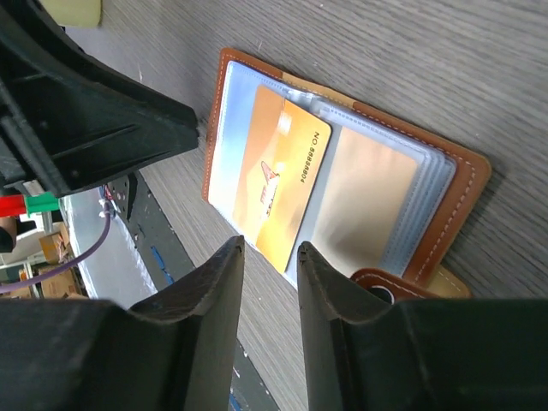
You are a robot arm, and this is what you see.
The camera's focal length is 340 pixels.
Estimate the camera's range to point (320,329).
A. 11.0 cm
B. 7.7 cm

B

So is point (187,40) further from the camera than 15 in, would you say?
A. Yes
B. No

B

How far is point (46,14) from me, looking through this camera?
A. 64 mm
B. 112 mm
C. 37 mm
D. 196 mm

D

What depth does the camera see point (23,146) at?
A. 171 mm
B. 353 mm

A

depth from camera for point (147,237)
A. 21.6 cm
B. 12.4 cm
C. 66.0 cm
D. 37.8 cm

D

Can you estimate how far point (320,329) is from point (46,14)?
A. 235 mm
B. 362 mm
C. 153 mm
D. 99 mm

A

